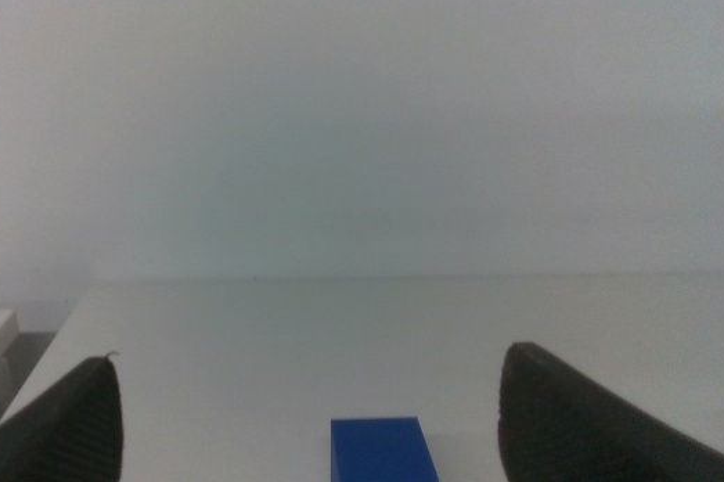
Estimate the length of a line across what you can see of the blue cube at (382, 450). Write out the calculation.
Real span ≈ 5.2 cm
Edges: (331, 450), (428, 450)
Span in pixels = 428 - 331 = 97 px
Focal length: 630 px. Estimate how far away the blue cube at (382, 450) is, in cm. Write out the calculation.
Depth = focal length · real span / span in pixels = 630 · 5.2 / 97 = 33.8 cm
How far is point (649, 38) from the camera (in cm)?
56.5
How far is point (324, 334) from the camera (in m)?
0.56
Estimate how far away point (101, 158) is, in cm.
61.1
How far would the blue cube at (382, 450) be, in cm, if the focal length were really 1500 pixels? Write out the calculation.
Depth = focal length · real span / span in pixels = 1500 · 5.2 / 97 = 80.4 cm
